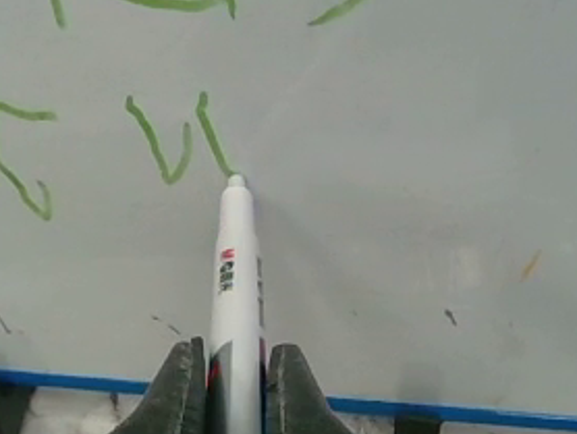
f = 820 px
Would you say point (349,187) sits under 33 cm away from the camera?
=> yes
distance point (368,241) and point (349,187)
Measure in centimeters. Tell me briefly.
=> Best guess: 1.7 cm.
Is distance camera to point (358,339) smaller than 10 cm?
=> no
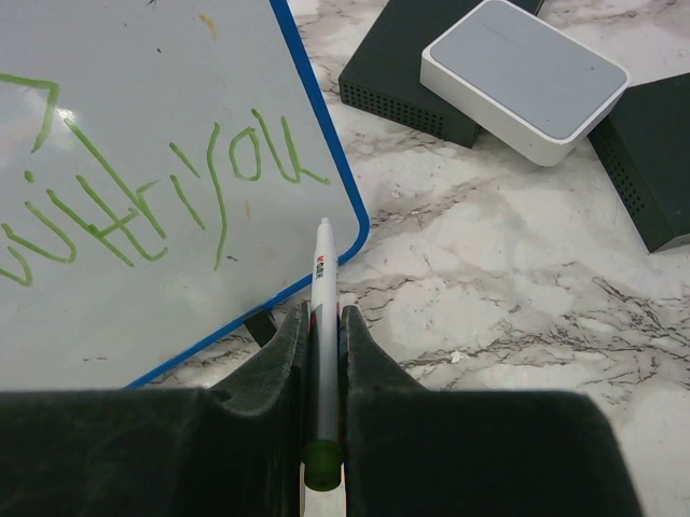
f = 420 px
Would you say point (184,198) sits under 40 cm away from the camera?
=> yes
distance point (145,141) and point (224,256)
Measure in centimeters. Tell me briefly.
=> Best guess: 6.6 cm.
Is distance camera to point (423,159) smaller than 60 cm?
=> yes
